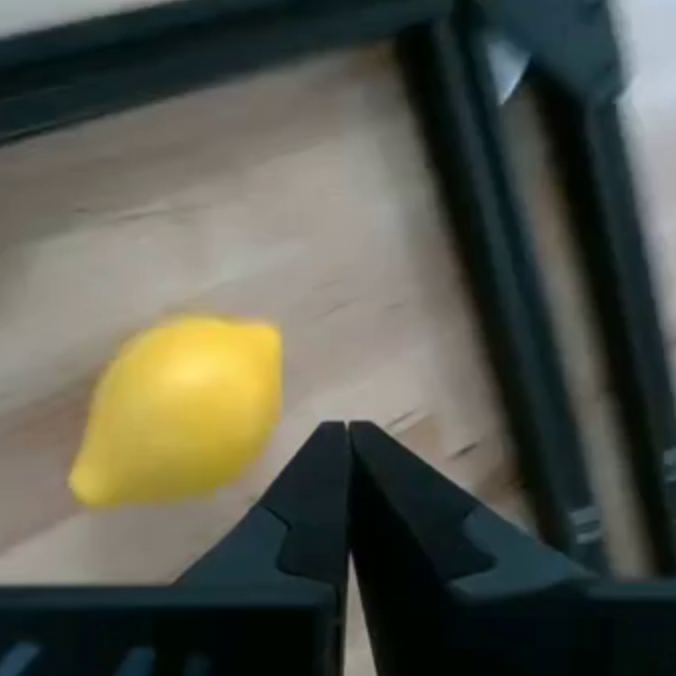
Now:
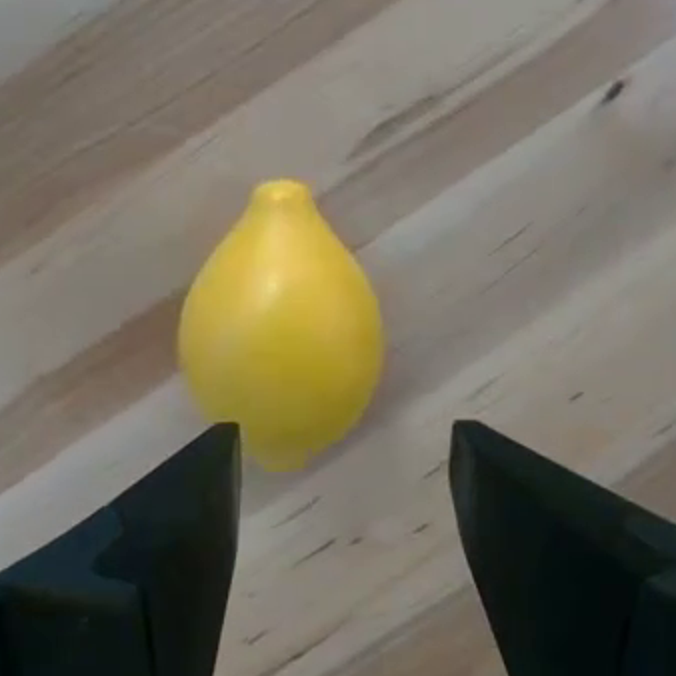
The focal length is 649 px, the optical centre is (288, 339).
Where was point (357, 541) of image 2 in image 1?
out of view
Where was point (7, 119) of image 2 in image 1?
out of view
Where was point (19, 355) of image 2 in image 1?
out of view
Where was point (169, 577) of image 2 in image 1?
on the gripper
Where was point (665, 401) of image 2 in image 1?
out of view
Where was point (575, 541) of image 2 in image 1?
on the gripper
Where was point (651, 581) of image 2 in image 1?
on the gripper
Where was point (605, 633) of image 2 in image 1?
on the gripper
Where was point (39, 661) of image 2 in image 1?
on the gripper
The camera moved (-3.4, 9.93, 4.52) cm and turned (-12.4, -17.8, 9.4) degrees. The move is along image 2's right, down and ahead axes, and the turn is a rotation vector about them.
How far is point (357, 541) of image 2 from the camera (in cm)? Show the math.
Same point in image 1: out of view, so can't triangulate
Depth by eye ≈ 18.3 cm
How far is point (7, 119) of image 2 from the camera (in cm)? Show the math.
Same point in image 1: out of view, so can't triangulate
Depth by eye ≈ 14.5 cm
